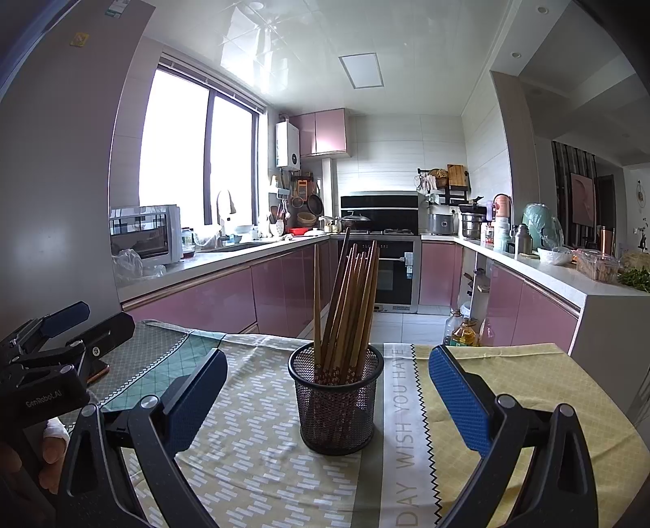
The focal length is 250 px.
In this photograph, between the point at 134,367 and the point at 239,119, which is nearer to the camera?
the point at 134,367

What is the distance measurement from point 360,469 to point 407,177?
9.562ft

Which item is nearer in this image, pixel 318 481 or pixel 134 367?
pixel 318 481

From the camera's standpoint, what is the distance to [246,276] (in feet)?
3.899

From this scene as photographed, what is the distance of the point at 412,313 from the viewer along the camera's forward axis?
240.9 centimetres

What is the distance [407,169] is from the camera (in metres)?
2.577

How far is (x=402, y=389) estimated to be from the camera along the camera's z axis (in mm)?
304

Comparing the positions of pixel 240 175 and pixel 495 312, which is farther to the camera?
pixel 240 175

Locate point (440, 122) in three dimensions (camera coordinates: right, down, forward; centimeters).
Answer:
(135.4, -189.4, 229.7)

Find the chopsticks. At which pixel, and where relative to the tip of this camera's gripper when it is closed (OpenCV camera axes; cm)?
(347, 301), offset (2.2, -1.5, 13.7)

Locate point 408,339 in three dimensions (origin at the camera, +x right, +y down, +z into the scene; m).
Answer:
(0.663, 0.470, 1.913)

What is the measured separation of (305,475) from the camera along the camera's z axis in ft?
0.601

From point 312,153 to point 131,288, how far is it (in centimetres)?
254.6

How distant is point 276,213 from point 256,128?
0.994 meters

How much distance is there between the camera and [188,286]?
81.7 centimetres

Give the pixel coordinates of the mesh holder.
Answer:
[336,398]

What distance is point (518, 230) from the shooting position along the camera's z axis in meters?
1.027

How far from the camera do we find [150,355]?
0.375m

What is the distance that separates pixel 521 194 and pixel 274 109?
2522mm
